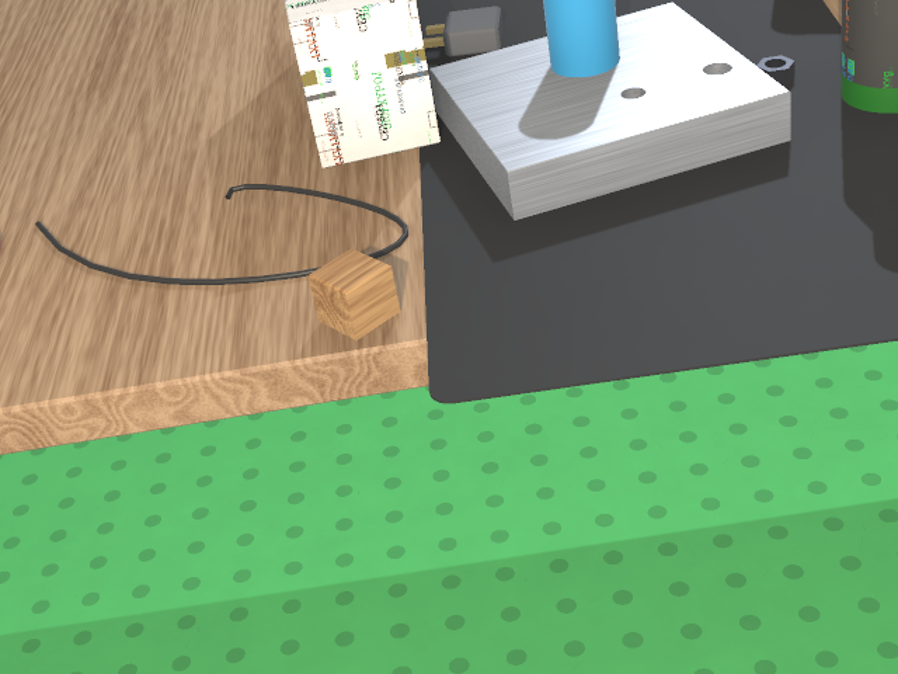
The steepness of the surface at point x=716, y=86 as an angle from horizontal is 0 deg.
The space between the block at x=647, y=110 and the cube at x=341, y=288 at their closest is 9.3 cm.
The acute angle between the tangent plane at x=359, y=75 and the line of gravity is 0 deg.
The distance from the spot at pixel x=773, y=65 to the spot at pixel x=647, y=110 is 11.9 cm.
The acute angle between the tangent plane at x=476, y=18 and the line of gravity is 90 deg.
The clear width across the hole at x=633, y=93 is 1.4 cm.
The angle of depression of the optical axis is 35 deg.
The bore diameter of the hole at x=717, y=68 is 1.6 cm.
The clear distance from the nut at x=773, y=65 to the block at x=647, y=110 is 1.8 cm.
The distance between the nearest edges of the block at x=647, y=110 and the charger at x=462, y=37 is 6.1 cm.
